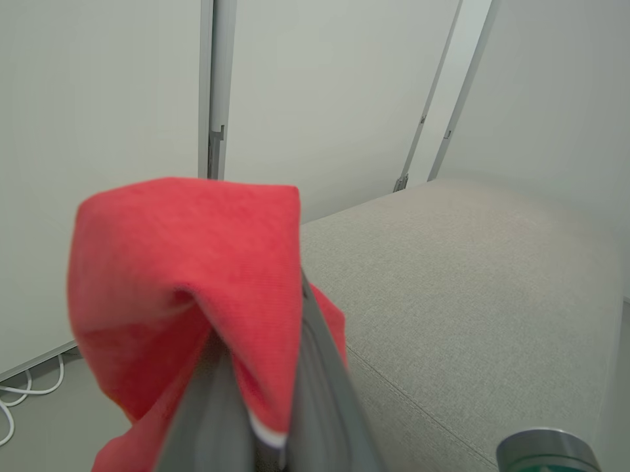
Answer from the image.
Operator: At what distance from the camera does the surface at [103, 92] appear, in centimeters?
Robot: Roughly 46.9 centimeters.
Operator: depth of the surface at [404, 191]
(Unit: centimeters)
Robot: Estimated at 97.4 centimeters.
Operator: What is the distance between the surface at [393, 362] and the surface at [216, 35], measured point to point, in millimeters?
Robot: My estimate is 636 millimeters.
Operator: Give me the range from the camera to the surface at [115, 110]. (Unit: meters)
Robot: It's roughly 0.495 meters from the lens.
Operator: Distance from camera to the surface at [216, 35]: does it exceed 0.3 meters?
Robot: yep
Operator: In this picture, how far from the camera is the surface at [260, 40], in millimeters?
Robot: Estimated at 652 millimeters.
